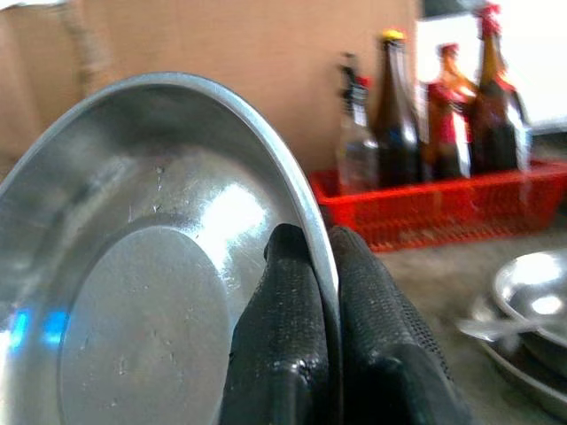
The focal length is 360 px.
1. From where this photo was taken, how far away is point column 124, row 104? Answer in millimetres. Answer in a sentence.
Point column 124, row 104 sits about 134 millimetres away.
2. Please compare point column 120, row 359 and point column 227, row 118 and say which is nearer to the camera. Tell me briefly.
Point column 227, row 118.
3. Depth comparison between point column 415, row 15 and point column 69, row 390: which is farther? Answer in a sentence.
That's point column 415, row 15.
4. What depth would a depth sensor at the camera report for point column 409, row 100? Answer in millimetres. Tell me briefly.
Depth: 456 millimetres.
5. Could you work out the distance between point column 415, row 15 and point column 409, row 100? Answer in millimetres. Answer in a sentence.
I'd say 191 millimetres.
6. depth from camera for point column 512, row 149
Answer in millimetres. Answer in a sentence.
Its depth is about 427 millimetres.
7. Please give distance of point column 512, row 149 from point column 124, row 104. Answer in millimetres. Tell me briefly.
Somewhere around 445 millimetres.
